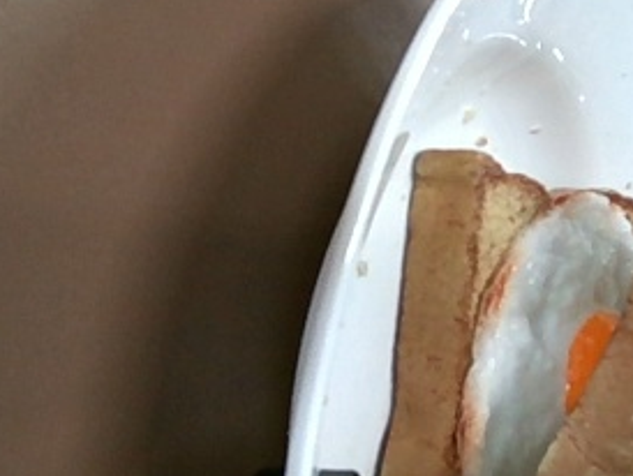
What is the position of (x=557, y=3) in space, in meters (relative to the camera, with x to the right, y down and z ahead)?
(0.059, -0.058, 0.214)

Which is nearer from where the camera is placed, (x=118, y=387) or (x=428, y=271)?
(x=118, y=387)

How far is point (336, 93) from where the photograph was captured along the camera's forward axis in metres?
0.192

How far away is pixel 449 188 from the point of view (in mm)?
188

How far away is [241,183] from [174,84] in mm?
25

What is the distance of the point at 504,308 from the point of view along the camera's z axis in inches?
7.49

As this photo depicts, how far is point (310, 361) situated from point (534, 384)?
7.9 centimetres

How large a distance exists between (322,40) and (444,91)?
32 millimetres

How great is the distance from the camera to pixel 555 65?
0.229 metres

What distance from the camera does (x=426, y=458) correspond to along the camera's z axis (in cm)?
18.6

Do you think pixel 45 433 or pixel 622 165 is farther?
pixel 622 165

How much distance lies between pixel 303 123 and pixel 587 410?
0.080 metres

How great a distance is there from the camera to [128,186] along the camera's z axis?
0.142 meters

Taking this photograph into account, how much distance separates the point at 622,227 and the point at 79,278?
0.123m

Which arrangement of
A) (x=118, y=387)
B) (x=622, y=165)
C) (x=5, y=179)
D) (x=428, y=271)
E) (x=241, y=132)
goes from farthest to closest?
(x=622, y=165) → (x=428, y=271) → (x=241, y=132) → (x=118, y=387) → (x=5, y=179)

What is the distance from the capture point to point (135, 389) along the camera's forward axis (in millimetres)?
146

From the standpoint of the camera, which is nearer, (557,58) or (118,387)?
(118,387)

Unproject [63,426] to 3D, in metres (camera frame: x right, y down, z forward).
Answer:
(-0.037, 0.027, 0.134)

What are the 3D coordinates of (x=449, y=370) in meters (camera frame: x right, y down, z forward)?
(0.027, 0.027, 0.185)

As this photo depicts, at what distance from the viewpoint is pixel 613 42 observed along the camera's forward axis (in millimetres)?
234

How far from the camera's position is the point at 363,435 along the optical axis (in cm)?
18.5

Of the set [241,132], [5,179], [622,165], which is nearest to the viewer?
[5,179]

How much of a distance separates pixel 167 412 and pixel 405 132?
7.3 cm
